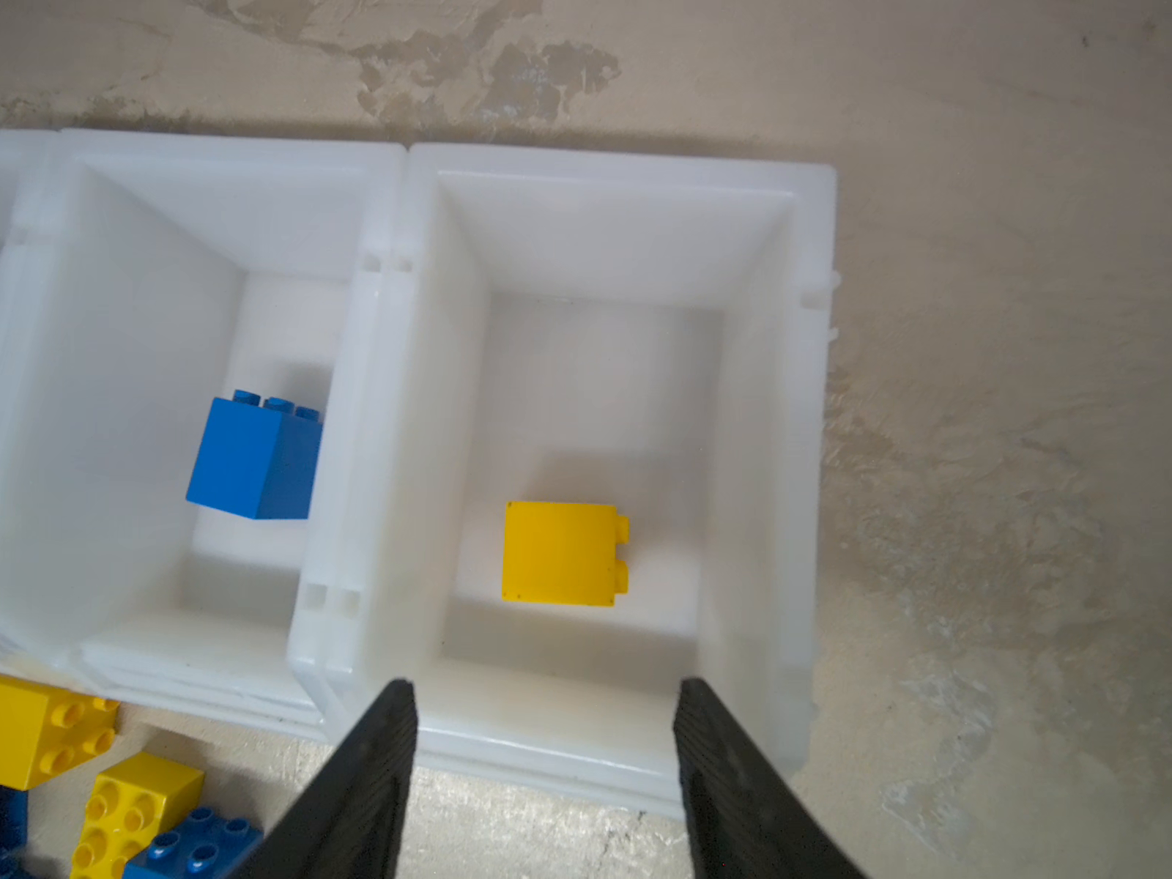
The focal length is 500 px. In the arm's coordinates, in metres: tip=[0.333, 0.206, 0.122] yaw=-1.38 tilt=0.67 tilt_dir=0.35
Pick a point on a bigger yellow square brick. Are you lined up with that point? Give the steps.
Bigger yellow square brick: pixel (146, 792)
Where the gripper would land, going straight down: (575, 622)
Gap right in the image: about -0.166 m
Gap up in the image: about -0.059 m
Image right, in the arm's axes = (cos(yaw), sin(yaw)) = (cos(-1.38), sin(-1.38)) = (0.190, -0.982)
Image up, in the arm's axes = (-sin(yaw), cos(yaw)) = (0.982, 0.190)
Move = gap right * image right + gap up * image up = -0.166 * (0.190, -0.982) + (-0.059) * (0.982, 0.190) = (-0.089, 0.152) m
Goal = tip + move = (0.333, 0.206) + (-0.089, 0.152) = (0.244, 0.358) m
Distance to move = sqrt((-0.089)^2 + 0.152^2) = 0.176 m
Lined up (within 0.02 m)? 0.176 >= 0.02, so no
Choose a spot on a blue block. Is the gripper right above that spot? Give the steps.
Blue block: pixel (258, 453)
Where the gripper would land, going straight down: (575, 622)
Gap right in the image: about -0.115 m
Gap up in the image: about 0.061 m
Image right, in the arm's axes = (cos(yaw), sin(yaw)) = (cos(-1.38), sin(-1.38)) = (0.190, -0.982)
Image up, in the arm's axes = (-sin(yaw), cos(yaw)) = (0.982, 0.190)
Move = gap right * image right + gap up * image up = -0.115 * (0.190, -0.982) + 0.061 * (0.982, 0.190) = (0.038, 0.125) m
Goal = tip + move = (0.333, 0.206) + (0.038, 0.125) = (0.371, 0.331) m
Distance to move = sqrt(0.038^2 + 0.125^2) = 0.131 m
Lined up (within 0.02 m)? 0.131 >= 0.02, so no
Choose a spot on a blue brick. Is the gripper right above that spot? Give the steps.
Blue brick: pixel (209, 844)
Where the gripper would land, going straight down: (575, 622)
Gap right in the image: about -0.138 m
Gap up in the image: about -0.075 m
Image right, in the arm's axes = (cos(yaw), sin(yaw)) = (cos(-1.38), sin(-1.38)) = (0.190, -0.982)
Image up, in the arm's axes = (-sin(yaw), cos(yaw)) = (0.982, 0.190)
Move = gap right * image right + gap up * image up = -0.138 * (0.190, -0.982) + (-0.075) * (0.982, 0.190) = (-0.100, 0.121) m
Goal = tip + move = (0.333, 0.206) + (-0.100, 0.121) = (0.233, 0.327) m
Distance to move = sqrt((-0.100)^2 + 0.121^2) = 0.157 m
Lined up (within 0.02 m)? 0.157 >= 0.02, so no
